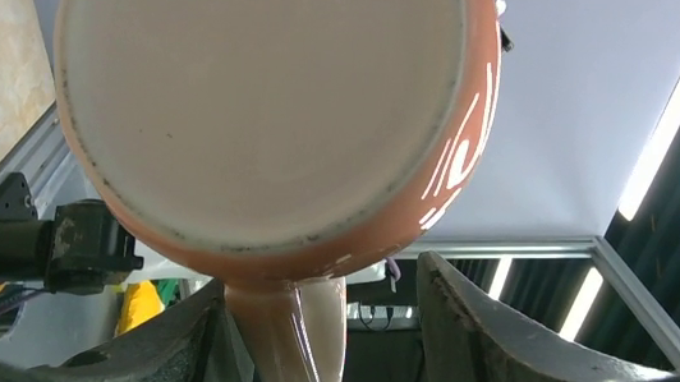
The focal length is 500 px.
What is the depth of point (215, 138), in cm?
8.2
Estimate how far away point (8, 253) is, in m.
0.470
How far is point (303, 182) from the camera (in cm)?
7.9
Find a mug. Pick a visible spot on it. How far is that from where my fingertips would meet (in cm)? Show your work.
Where the fingertips would meet: pixel (340, 260), depth ≈ 14.9 cm
Mug: pixel (278, 54), depth ≈ 8.2 cm
Forward = object depth − fingertip depth = 8.2 − 14.9 = -6.7 cm
Right of the fingertips ≈ -1.1 cm
Down from the fingertips ≈ -4.2 cm
Distance = √(forward² + right² + down²) = √((-6.7)² + (-1.1)² + (-4.2)²) = 8.0 cm
